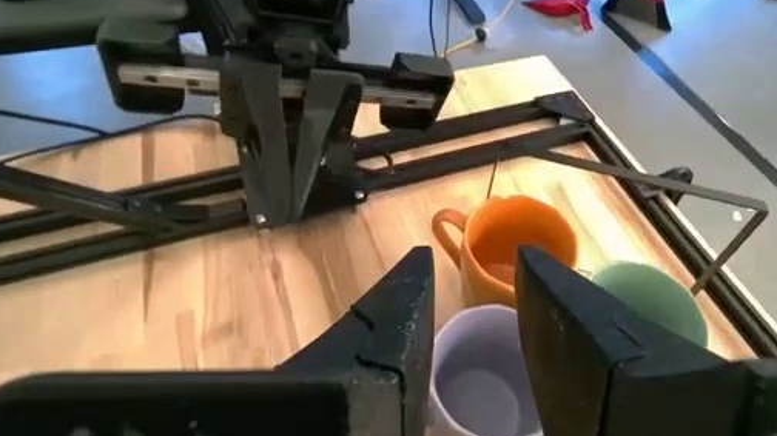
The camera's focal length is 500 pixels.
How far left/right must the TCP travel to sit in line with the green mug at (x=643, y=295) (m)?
right 0.148
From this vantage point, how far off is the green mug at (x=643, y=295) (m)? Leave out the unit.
0.368
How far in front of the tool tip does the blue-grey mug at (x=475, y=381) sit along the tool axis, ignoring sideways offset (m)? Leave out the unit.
0.217
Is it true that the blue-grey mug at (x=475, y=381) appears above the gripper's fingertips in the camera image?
no
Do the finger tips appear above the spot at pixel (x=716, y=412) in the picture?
yes
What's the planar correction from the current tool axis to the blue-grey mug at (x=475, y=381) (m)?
right 0.026 and down 0.232
